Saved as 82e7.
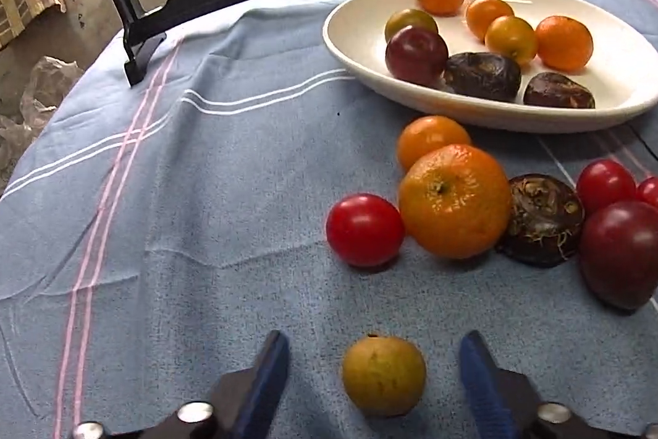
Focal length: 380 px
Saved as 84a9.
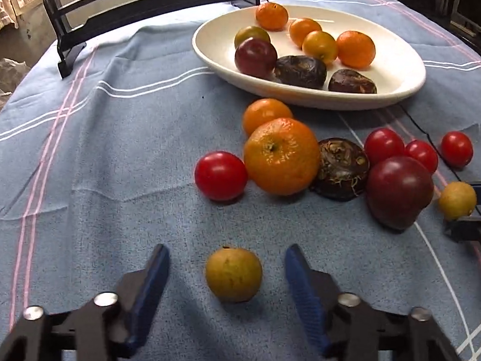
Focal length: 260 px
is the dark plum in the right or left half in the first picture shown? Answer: Right
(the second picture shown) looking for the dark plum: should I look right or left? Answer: Right
